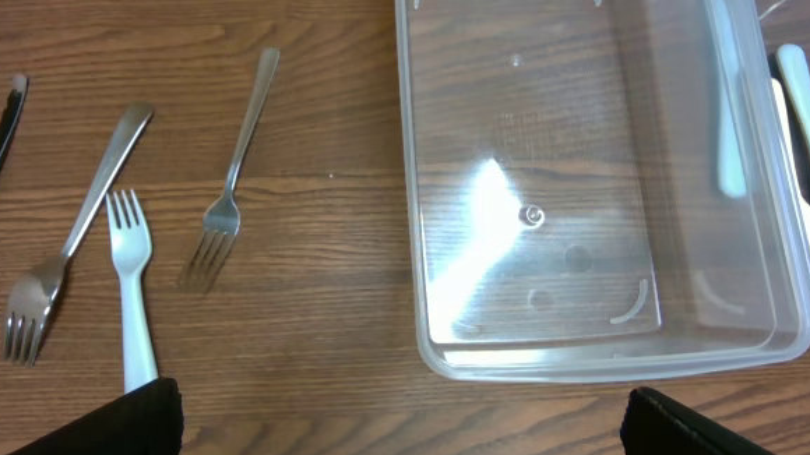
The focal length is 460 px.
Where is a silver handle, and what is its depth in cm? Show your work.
Position in the image: (138, 113)
Edges: (65, 241), (143, 104)
Apparent size = √((143 - 65)² + (241 - 104)²) = 158 px
Real size ≈ 10.7 cm
Distance from the camera = focal length · real size / apparent size = 460 · 10.7 / 158 = 31.2 cm
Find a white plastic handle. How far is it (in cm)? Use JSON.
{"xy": [141, 371], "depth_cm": 27.8}
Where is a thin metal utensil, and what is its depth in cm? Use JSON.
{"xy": [222, 214], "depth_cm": 30.5}
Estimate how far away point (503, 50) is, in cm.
34.0
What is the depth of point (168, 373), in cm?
28.2
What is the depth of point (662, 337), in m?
0.300
